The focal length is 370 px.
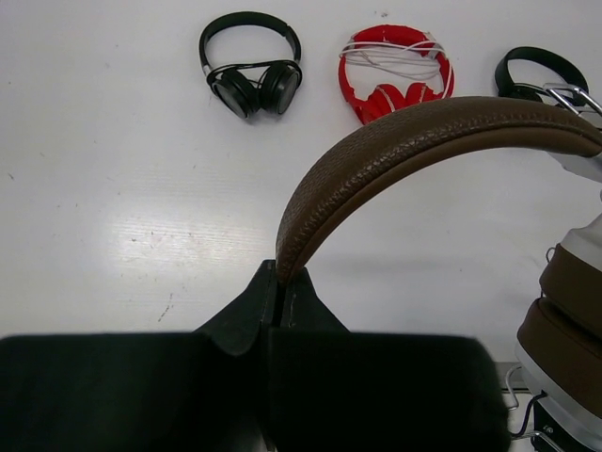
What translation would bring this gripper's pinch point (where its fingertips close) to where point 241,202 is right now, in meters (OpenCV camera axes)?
(-0.079, -0.054, 0.380)

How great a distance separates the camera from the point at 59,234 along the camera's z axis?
1.607ft

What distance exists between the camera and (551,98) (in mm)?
562

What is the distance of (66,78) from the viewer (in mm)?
517

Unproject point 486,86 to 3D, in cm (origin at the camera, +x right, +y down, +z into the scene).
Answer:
(30.9, -23.8, 61.0)

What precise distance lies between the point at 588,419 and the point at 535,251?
0.515 meters

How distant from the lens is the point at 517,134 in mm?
109

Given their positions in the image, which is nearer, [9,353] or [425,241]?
[9,353]

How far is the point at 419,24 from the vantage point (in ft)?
1.992

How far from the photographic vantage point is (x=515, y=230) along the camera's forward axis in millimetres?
584

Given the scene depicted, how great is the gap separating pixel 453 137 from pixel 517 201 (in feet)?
1.883

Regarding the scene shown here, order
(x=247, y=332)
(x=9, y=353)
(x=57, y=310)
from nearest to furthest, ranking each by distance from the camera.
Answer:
(x=9, y=353) → (x=247, y=332) → (x=57, y=310)

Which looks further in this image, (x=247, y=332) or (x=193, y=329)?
(x=193, y=329)

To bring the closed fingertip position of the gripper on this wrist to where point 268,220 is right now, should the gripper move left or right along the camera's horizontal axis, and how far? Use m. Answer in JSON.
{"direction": "left", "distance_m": 0.041}

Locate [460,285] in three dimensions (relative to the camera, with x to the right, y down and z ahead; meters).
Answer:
(0.242, 0.086, 0.559)

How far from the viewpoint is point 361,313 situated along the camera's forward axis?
53.3 cm

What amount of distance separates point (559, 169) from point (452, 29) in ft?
0.961

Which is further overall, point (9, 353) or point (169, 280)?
point (169, 280)

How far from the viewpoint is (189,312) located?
1.645 feet

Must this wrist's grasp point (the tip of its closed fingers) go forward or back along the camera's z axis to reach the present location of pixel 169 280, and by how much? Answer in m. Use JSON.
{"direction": "forward", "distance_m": 0.353}

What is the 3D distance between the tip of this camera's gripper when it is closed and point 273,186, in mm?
399

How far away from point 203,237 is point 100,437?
502mm

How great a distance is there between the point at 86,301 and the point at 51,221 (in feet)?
0.386

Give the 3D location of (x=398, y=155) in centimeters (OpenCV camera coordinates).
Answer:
(2.8, -2.1, 10.7)

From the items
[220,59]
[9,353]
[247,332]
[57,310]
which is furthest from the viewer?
[220,59]

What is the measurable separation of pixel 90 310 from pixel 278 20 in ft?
1.611

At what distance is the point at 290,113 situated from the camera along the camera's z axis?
1.825 ft
